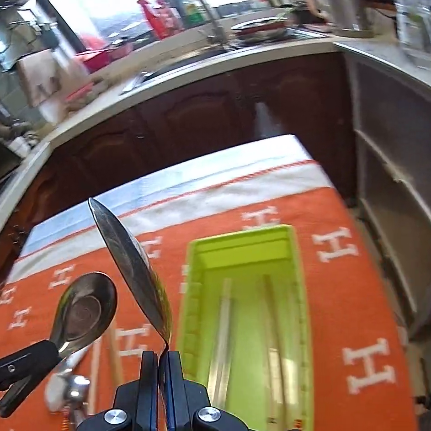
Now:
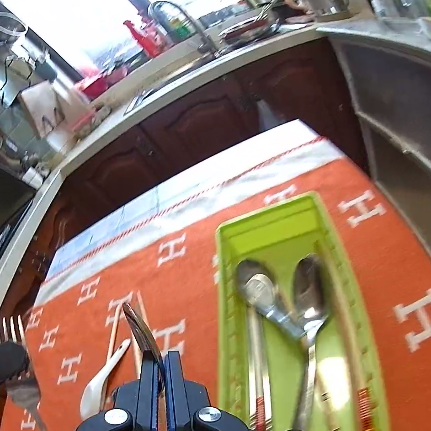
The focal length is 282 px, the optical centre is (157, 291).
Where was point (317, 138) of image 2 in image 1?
[308, 160]
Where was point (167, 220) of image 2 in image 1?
[147, 218]
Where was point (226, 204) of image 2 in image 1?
[205, 212]
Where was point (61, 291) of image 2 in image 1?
[36, 271]
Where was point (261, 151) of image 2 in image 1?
[249, 162]
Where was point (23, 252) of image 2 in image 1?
[2, 225]
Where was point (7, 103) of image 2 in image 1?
[5, 67]
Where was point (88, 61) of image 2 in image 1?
[94, 31]
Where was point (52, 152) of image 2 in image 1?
[43, 121]
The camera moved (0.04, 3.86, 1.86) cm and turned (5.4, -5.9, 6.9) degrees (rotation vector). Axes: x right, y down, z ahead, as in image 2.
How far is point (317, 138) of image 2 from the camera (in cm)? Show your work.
Same point in image 1: (308, 160)
Lens distortion: too large to triangulate
Depth by eye ≈ 35.5 cm
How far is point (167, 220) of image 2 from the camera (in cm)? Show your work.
Same point in image 1: (147, 218)
Lens distortion: small
Without the rotation = (147, 218) rotated by (-5.4, 5.9, -6.9) degrees = (169, 246)
Parallax in y = 246 − 220 = 26 px
Pixels from centre = 246 − 291 = -45 px
Depth = (focal length × move down − pixels from centre × move ahead) / parallax = (282 × 3.86 − (-45) × 1.86) / 26 = (1088.52 − (-83.7)) / 26 = 1172.22 / 26 = 45.1 cm
